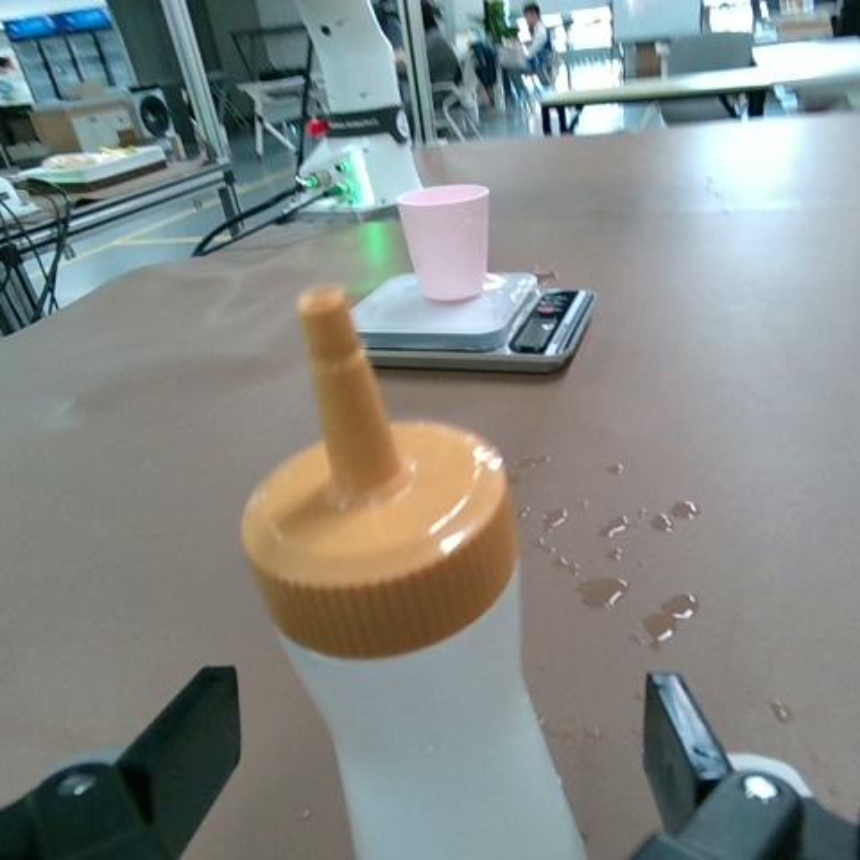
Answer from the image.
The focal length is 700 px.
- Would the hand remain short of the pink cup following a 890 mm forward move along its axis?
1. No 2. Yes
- 1. No
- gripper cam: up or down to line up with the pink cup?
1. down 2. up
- 2. up
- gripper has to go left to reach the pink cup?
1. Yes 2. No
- 1. Yes
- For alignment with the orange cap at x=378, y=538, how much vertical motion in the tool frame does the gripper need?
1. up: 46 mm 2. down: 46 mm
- 1. up: 46 mm
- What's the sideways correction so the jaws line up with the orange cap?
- left: 9 mm
